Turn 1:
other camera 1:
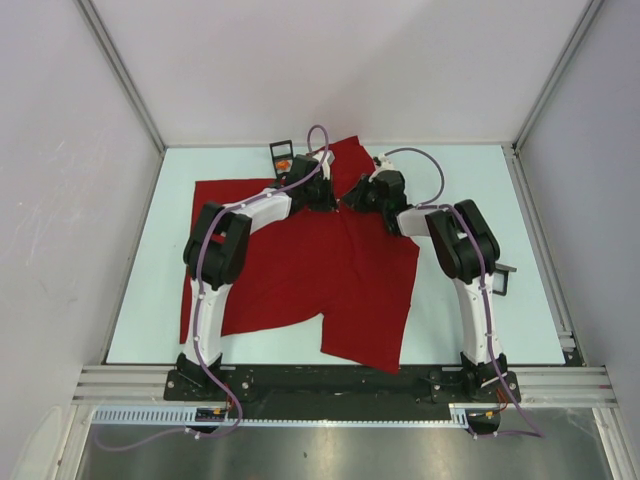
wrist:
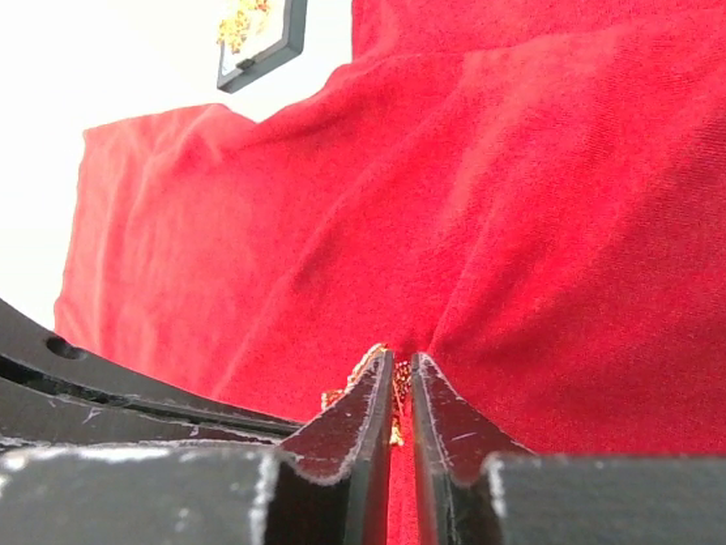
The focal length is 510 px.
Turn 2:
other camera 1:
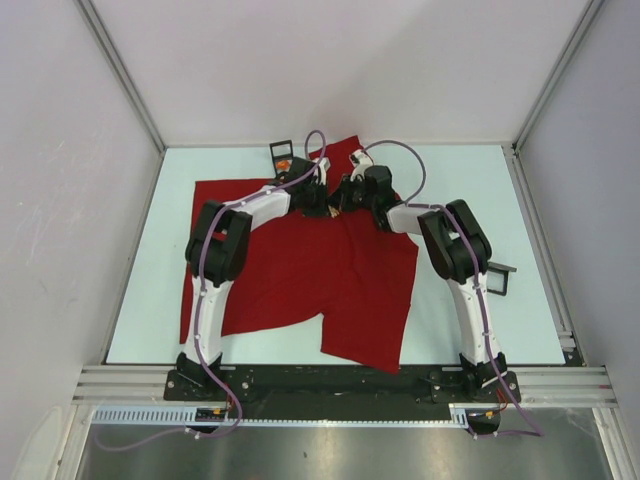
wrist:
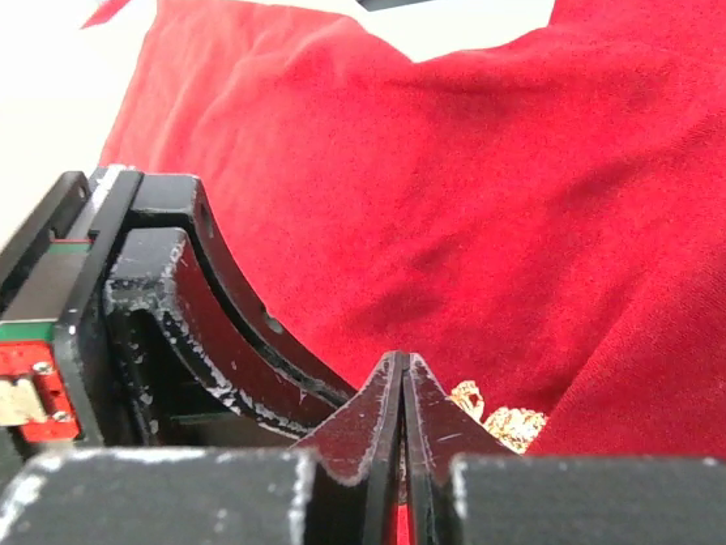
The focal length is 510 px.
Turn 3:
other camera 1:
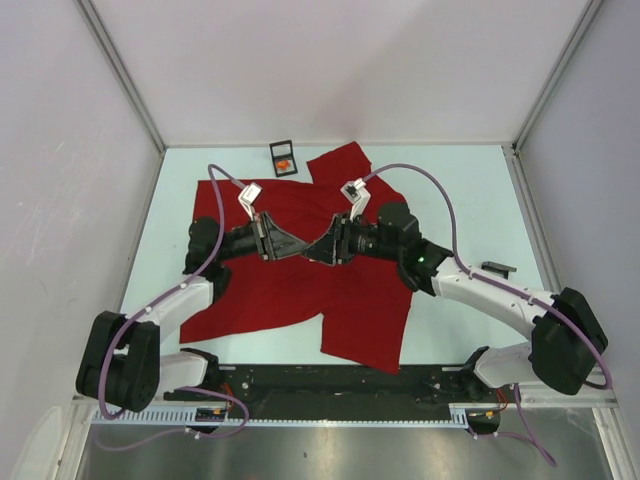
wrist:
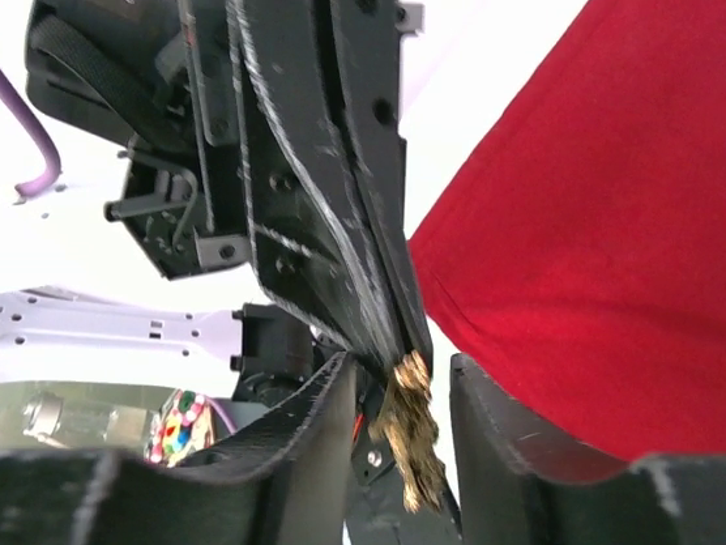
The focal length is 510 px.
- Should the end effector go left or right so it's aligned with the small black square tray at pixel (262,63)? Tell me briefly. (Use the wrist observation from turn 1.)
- Left!
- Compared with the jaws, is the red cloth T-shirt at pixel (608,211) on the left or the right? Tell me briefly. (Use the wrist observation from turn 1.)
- Should be right.
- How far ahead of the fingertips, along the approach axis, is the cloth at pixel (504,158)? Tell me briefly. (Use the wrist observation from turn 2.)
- Close to 7.6 cm.
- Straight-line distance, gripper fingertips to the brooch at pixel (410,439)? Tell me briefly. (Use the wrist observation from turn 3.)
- 2.6 cm away.
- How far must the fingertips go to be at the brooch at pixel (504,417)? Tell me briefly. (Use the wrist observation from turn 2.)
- 4.0 cm.
